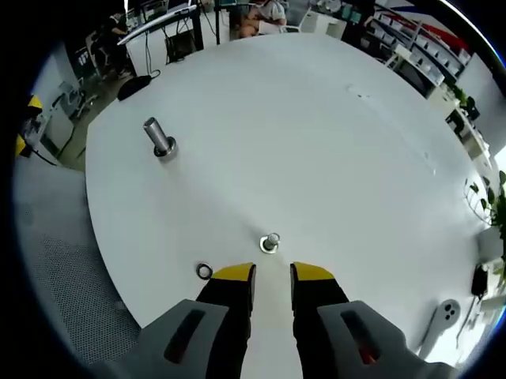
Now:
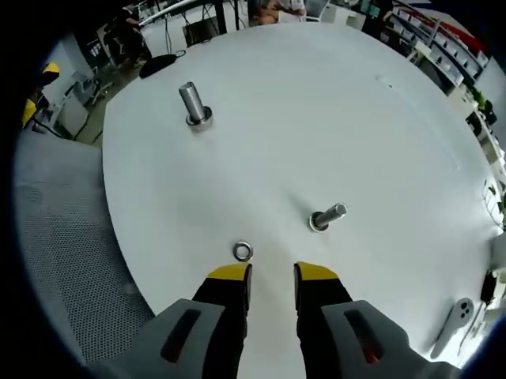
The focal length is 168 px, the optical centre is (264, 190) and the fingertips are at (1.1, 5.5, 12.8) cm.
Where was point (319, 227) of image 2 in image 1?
[269, 249]
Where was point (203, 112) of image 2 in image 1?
[168, 143]
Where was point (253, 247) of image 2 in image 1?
[212, 267]
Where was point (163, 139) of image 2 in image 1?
[135, 168]
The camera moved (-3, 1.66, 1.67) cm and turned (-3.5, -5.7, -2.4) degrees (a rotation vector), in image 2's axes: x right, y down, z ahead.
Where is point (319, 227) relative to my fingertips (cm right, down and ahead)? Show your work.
Same point in image 1: (269, 249)
Lens distortion: too large to triangulate
Depth by eye ≈ 14.4 cm
Right of the camera ≈ 5.0 cm
Down from the camera ≈ 3.3 cm
Offset = (right, down, depth) - fingertips = (5.0, 3.3, 14.4) - (1.1, 5.5, 12.8) = (3.9, -2.2, 1.6) cm
Between the fingers? no
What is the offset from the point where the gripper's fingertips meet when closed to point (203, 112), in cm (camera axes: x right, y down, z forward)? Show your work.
Same point in image 1: (168, 143)
Lens distortion: too large to triangulate
Depth by eye ≈ 17.5 cm
Right of the camera ≈ -7.3 cm
Down from the camera ≈ -9.3 cm
Offset = (right, down, depth) - fingertips = (-7.3, -9.3, 17.5) - (1.1, 5.5, 12.8) = (-8.4, -14.8, 4.7) cm
Between the fingers? no
